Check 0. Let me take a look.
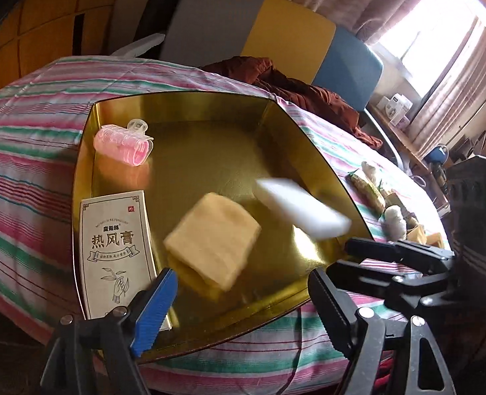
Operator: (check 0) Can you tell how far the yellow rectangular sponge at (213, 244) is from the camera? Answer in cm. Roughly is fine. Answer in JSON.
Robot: {"result_cm": 15}
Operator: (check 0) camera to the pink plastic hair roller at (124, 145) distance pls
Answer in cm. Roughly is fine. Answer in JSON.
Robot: {"result_cm": 19}
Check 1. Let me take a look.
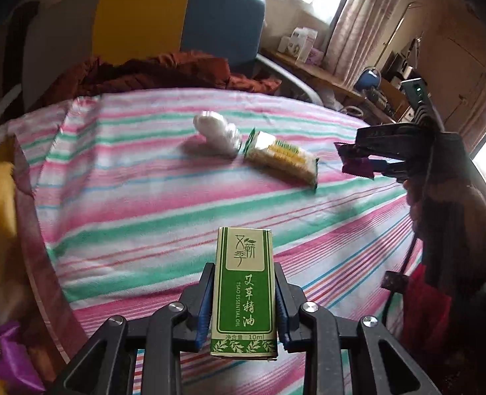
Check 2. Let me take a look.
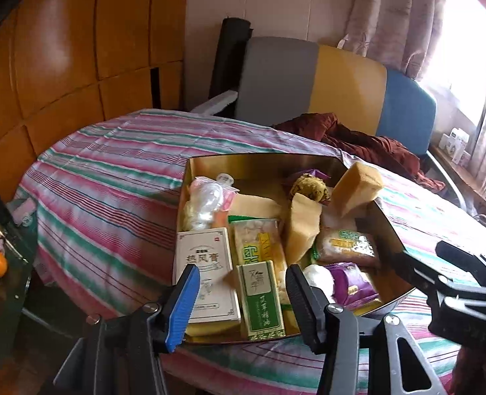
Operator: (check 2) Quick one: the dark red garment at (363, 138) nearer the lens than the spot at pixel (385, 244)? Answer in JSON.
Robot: {"result": false}
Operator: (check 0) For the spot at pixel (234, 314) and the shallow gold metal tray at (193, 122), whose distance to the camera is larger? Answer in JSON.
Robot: {"result": "shallow gold metal tray at (193, 122)"}
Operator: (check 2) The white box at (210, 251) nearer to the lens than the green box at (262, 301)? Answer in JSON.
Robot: {"result": false}
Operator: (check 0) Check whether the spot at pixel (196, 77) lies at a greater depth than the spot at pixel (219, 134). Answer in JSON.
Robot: {"result": true}
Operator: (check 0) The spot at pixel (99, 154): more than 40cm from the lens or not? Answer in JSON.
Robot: {"result": false}
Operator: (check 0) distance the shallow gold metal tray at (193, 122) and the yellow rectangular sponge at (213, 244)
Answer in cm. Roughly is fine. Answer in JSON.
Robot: {"result_cm": 22}
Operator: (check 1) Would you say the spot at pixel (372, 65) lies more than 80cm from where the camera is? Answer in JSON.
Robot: {"result": true}
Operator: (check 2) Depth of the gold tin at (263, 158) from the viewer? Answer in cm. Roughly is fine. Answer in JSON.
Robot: {"result_cm": 36}
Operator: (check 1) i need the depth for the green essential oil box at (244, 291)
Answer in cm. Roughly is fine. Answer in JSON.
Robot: {"result_cm": 9}
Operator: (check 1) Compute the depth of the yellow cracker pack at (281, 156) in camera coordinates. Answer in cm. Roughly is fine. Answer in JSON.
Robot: {"result_cm": 26}
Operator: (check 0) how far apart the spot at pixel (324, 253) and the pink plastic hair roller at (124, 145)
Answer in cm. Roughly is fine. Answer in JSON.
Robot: {"result_cm": 27}
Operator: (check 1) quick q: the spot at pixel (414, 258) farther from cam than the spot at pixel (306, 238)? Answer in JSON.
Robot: {"result": true}
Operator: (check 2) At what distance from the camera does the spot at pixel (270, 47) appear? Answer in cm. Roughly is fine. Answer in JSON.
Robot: {"result_cm": 88}
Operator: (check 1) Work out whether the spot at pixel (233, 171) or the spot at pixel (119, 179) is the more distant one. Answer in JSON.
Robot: {"result": "spot at pixel (233, 171)"}
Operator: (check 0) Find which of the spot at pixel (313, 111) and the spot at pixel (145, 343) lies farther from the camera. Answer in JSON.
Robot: {"result": "spot at pixel (313, 111)"}
